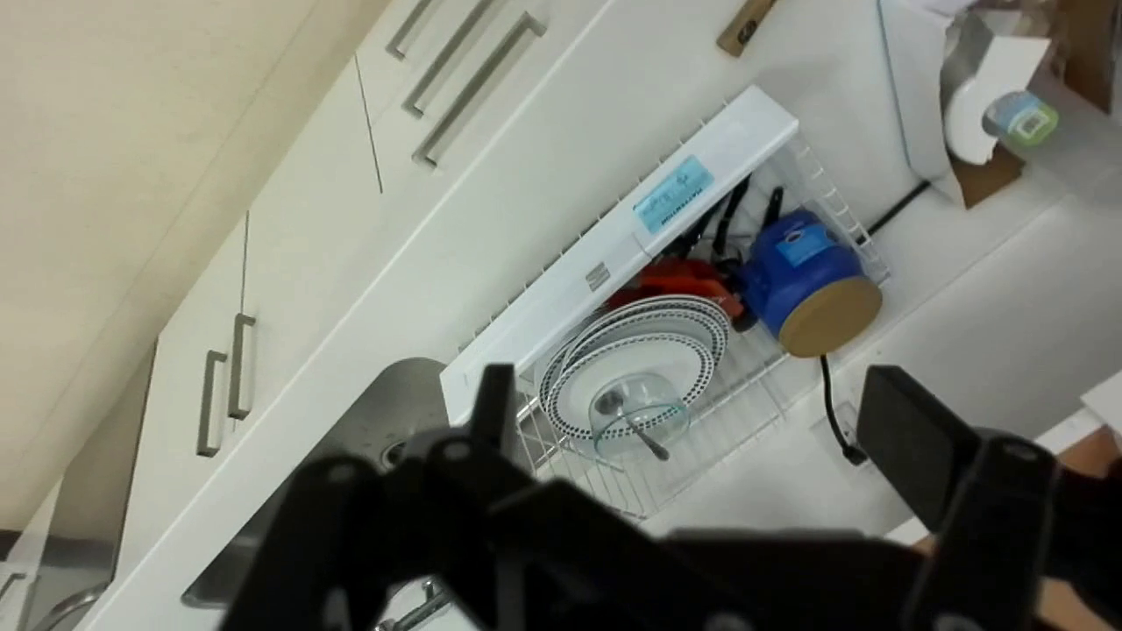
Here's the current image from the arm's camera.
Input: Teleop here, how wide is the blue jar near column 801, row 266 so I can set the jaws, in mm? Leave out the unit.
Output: 203
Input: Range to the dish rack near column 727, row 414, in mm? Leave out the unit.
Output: 1107
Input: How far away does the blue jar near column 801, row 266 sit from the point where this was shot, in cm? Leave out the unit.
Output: 87.5
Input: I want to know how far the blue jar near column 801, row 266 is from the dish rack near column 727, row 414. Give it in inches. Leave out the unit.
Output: 13.1
